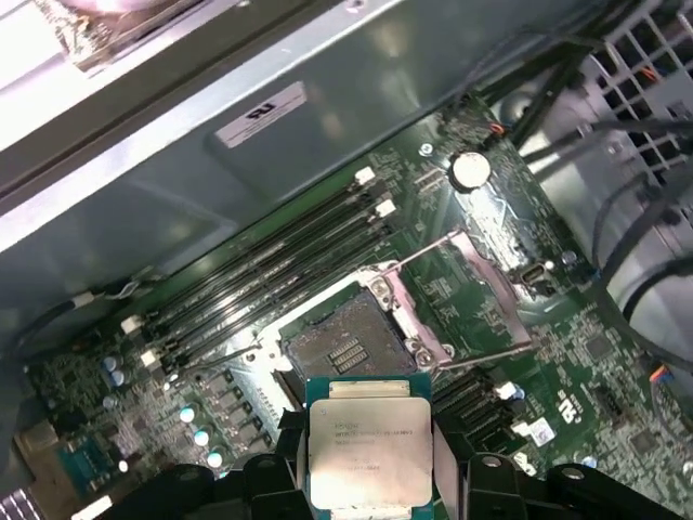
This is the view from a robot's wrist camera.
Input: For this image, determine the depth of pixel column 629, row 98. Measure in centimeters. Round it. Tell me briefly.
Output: Approximately 23 centimeters.
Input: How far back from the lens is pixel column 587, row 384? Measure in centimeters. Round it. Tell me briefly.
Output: It's roughly 24 centimeters from the lens.
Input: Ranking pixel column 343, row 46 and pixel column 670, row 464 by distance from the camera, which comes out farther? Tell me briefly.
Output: Pixel column 670, row 464 sits farther back.
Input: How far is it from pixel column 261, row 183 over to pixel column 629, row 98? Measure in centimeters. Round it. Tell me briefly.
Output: approx 21 centimeters
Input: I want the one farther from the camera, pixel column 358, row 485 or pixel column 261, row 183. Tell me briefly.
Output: Pixel column 261, row 183 lies farther out.
